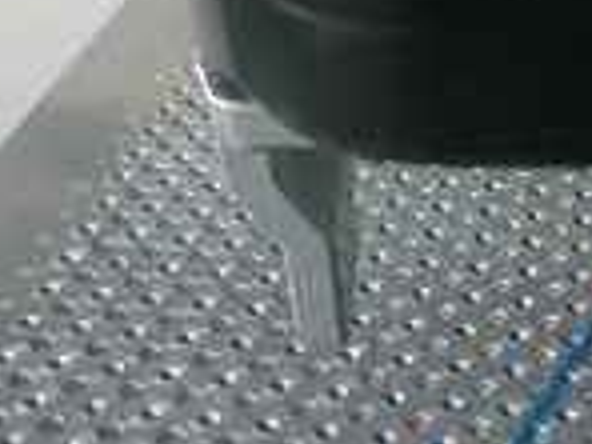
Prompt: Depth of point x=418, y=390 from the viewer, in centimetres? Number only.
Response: 42.1

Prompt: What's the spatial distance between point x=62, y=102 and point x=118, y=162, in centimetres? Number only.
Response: 6.6

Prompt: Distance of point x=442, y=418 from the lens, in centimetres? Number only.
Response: 40.9

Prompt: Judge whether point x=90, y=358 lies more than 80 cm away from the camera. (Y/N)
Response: N

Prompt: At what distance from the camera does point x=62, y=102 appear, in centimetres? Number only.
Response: 60.7

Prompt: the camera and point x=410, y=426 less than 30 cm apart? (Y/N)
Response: N

